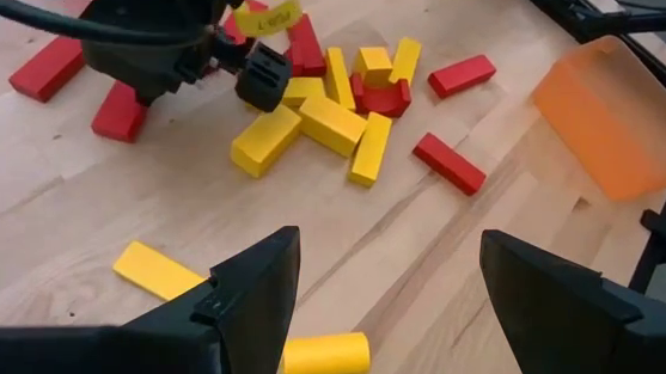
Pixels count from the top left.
[INFO] depth of the spot at (96, 218): 30cm
[INFO] depth of the spot at (383, 166): 38cm
[INFO] depth of the spot at (443, 73): 44cm
[INFO] depth of the spot at (232, 145): 32cm
[INFO] depth of the spot at (659, 60): 57cm
[INFO] depth of the spot at (267, 213): 33cm
